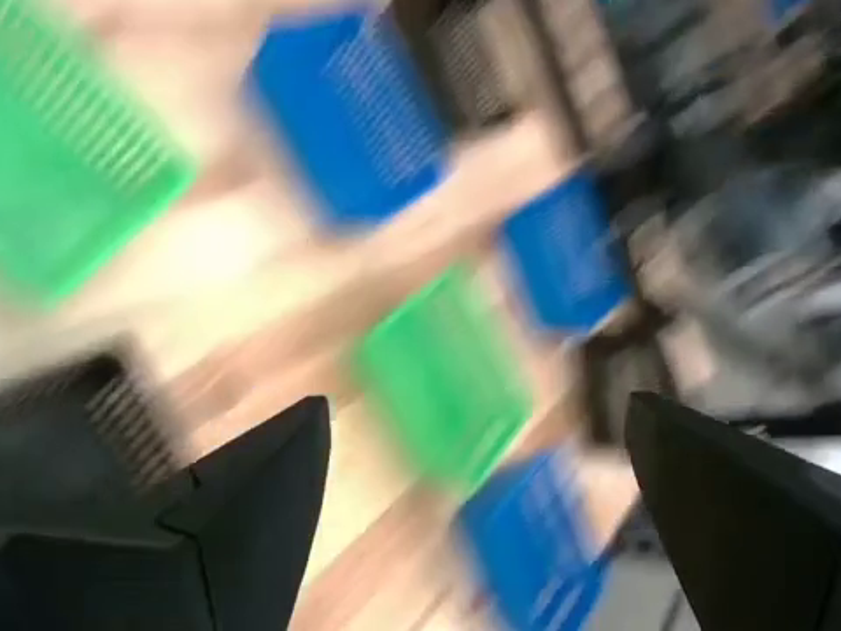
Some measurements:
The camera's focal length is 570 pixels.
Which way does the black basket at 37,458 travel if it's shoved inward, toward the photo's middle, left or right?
right
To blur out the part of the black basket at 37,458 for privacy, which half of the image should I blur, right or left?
left
